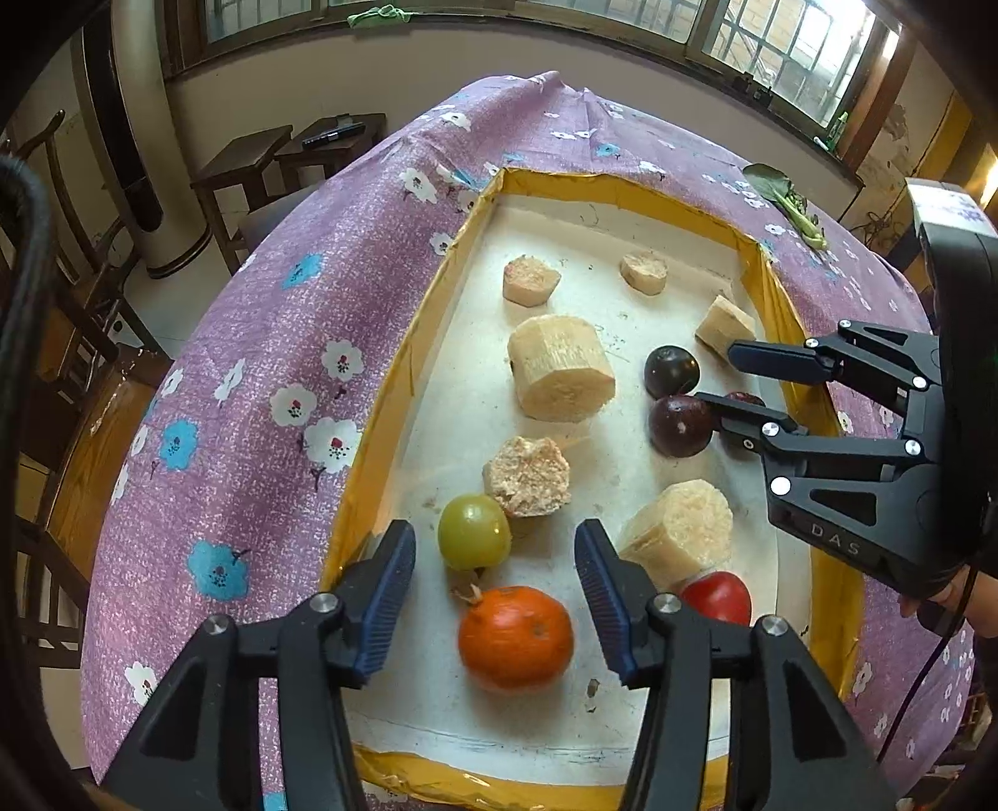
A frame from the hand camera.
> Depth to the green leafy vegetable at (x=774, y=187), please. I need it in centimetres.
Roughly 35.5 centimetres
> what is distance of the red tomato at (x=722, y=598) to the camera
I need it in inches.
Roughly 4.2 inches
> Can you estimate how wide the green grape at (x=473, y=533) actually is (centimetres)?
Roughly 2.3 centimetres
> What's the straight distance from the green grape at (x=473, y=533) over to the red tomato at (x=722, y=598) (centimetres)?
Roughly 9.1 centimetres
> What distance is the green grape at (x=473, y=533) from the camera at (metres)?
Roughly 0.115 metres
